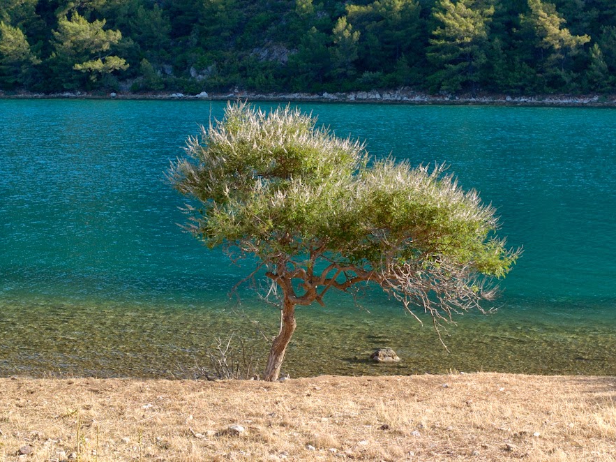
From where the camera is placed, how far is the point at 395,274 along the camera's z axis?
586 inches

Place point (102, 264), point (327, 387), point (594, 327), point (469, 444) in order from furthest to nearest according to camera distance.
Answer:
point (102, 264)
point (594, 327)
point (327, 387)
point (469, 444)

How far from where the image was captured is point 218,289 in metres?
27.8

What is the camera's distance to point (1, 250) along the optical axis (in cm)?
3373

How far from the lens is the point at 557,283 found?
95.9 ft

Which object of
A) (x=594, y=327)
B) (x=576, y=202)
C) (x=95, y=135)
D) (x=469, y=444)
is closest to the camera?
(x=469, y=444)

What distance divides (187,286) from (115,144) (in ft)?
155

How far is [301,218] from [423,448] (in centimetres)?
608

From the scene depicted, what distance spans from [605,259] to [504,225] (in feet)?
24.2

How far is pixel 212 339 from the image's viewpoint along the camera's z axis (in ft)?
73.0

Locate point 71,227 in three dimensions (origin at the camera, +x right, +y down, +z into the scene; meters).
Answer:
(-12.89, -0.21, 38.66)

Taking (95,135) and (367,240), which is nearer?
(367,240)

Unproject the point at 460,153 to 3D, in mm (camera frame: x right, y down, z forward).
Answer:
(13565, -6878, 63703)

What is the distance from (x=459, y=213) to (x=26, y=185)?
43.0m

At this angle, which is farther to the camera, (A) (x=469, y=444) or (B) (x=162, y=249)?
(B) (x=162, y=249)

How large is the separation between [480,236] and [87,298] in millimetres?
16395

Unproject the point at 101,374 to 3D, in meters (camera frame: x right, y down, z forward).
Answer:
(-5.59, 3.88, 19.21)

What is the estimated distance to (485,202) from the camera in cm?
4426

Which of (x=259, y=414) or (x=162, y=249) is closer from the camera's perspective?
(x=259, y=414)

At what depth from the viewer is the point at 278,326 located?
78.1 ft

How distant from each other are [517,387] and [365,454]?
248 inches

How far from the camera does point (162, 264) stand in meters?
31.6

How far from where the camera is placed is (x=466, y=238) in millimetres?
14995
